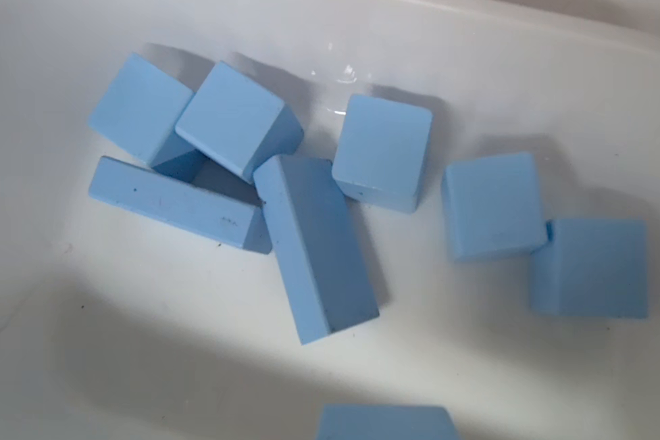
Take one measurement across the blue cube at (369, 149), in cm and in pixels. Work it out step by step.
Real span ≈ 3.0 cm
Opposite edges: (338, 143), (424, 162)
Span in the image = √((424 - 338)² + (162 - 143)²) = 88 px
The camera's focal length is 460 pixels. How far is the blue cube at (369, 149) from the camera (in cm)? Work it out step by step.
Depth = focal length · real span / span in the image = 460 · 3.0 / 88 = 15.7 cm
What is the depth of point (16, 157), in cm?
16.0
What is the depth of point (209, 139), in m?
0.160
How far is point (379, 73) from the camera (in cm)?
15.8
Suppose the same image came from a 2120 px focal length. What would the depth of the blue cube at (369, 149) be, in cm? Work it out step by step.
Depth = focal length · real span / span in the image = 2120 · 3.0 / 88 = 72.3 cm
